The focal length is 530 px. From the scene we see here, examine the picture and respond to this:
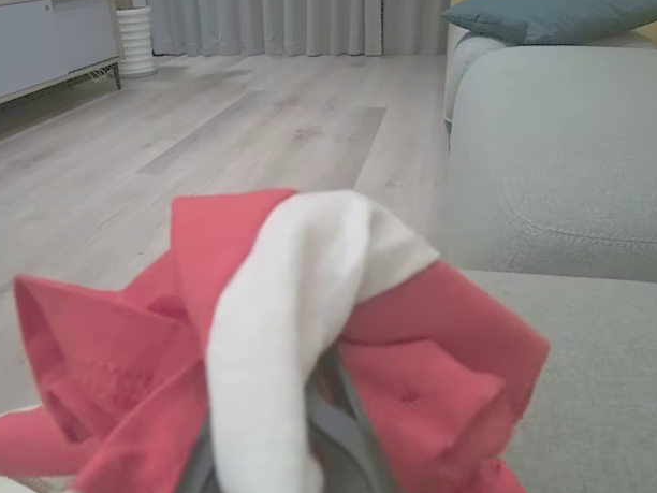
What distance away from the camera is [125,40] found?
9.752ft

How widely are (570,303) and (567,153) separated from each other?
0.378 m

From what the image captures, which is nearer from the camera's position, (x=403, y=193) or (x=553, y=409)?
(x=553, y=409)

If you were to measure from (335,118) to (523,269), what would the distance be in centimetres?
176.2

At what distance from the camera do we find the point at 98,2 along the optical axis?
8.508ft

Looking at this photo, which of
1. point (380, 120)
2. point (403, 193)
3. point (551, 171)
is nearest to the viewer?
point (551, 171)

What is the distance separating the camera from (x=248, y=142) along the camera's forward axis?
1958 millimetres

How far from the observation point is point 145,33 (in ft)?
10.103

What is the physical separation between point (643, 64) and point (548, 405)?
1.141m

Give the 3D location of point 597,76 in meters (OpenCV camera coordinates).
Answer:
(0.507, -0.319, 1.060)

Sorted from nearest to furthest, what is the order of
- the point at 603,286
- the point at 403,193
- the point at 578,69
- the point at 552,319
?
the point at 552,319, the point at 603,286, the point at 578,69, the point at 403,193

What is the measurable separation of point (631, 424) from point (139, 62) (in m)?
3.309

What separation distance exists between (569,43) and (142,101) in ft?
6.266

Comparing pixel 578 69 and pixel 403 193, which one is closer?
pixel 578 69

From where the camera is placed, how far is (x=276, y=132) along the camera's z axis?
2053mm

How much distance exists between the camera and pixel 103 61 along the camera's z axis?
2687 mm

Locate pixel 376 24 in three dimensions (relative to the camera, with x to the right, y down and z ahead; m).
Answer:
(0.297, -1.411, 3.508)

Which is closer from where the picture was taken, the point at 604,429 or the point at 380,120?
the point at 604,429

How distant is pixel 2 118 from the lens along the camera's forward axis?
235.2cm

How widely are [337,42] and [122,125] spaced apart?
1.878 m

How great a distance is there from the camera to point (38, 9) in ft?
7.140

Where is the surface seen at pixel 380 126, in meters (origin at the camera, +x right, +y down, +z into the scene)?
(0.198, -0.463, 2.115)

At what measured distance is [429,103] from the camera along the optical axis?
244.4 centimetres
